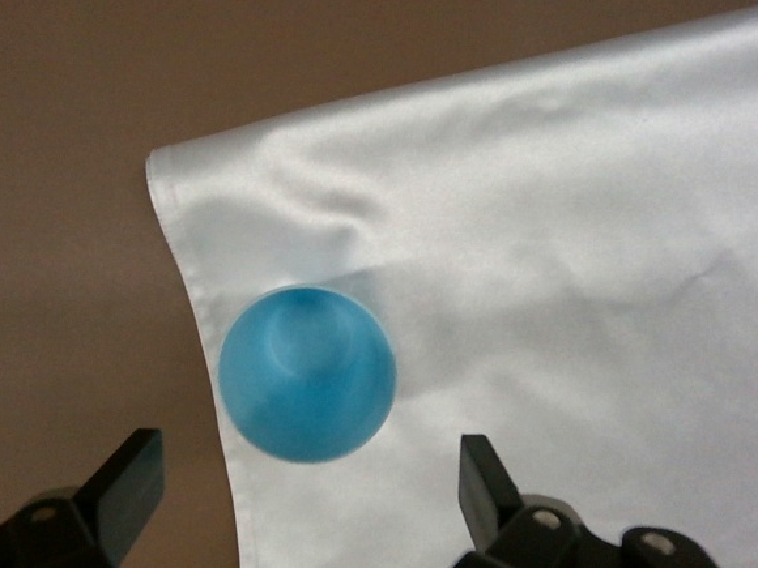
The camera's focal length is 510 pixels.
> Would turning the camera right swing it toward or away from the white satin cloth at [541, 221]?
toward
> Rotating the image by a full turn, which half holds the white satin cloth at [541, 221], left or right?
right
